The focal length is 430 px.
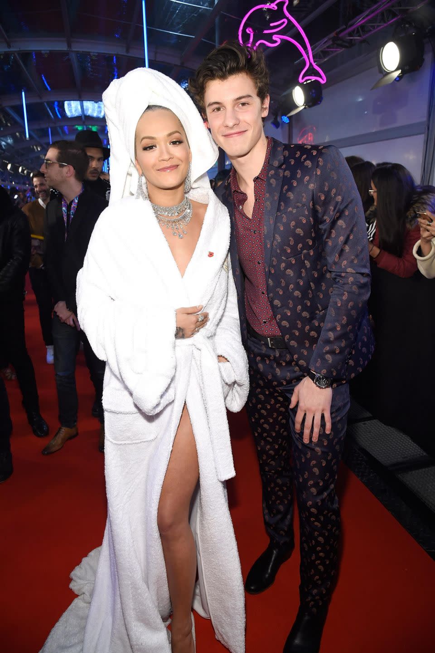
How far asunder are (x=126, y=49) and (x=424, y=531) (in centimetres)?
1027

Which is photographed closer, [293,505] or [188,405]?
[188,405]

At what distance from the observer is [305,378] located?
61.5 inches

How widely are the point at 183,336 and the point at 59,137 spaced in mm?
24107

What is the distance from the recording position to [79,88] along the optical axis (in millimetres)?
12844

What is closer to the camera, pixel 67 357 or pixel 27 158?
pixel 67 357

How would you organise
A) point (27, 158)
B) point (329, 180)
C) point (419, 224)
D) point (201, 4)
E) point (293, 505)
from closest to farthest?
point (329, 180)
point (293, 505)
point (419, 224)
point (201, 4)
point (27, 158)

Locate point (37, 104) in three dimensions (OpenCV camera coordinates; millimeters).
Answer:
(-6058, -7479, 14492)

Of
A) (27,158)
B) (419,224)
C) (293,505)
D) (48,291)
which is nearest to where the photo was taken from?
(293,505)

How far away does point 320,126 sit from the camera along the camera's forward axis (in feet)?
29.9

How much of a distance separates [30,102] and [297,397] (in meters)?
14.4

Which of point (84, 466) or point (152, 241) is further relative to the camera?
point (84, 466)

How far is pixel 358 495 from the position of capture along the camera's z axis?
2555mm

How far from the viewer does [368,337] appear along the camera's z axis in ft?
5.45

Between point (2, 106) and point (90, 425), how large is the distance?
1277 cm

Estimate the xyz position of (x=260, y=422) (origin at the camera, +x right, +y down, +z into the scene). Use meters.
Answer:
(0.19, 0.43, 1.90)

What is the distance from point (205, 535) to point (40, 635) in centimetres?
82

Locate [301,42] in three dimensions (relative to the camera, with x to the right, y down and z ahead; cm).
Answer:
(150, -506, 766)

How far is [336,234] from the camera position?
1.43 m

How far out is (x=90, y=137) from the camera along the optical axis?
4121mm

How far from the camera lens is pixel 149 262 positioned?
4.74 ft

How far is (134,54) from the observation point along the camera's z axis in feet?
30.0

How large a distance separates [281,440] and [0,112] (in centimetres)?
1608
